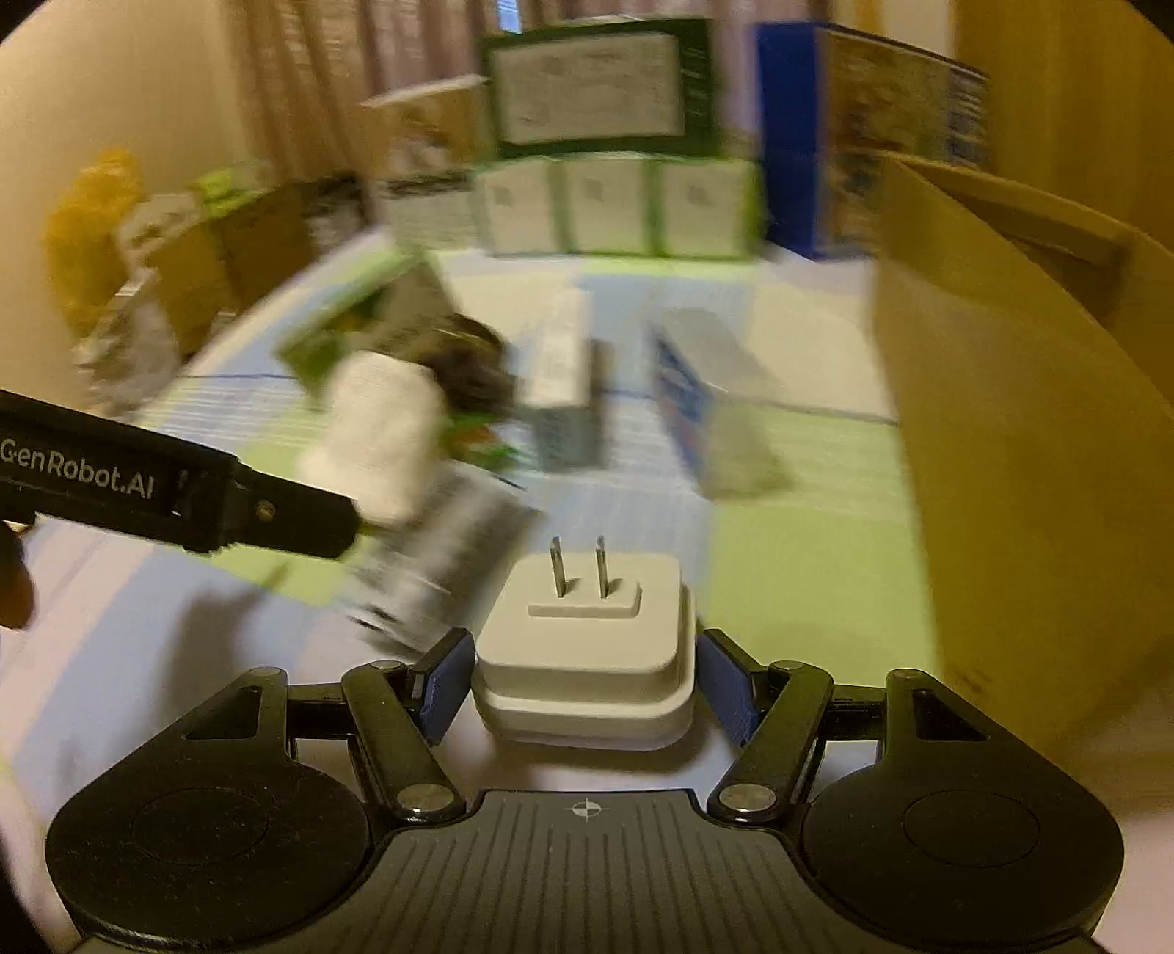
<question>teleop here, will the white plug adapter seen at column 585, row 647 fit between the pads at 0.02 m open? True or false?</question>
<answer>False.</answer>
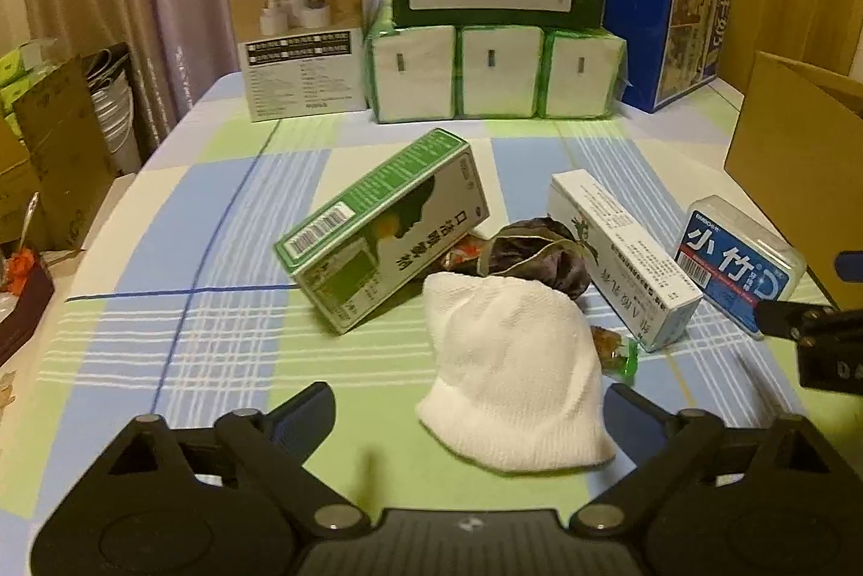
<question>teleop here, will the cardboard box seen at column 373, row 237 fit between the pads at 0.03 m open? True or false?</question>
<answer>False.</answer>
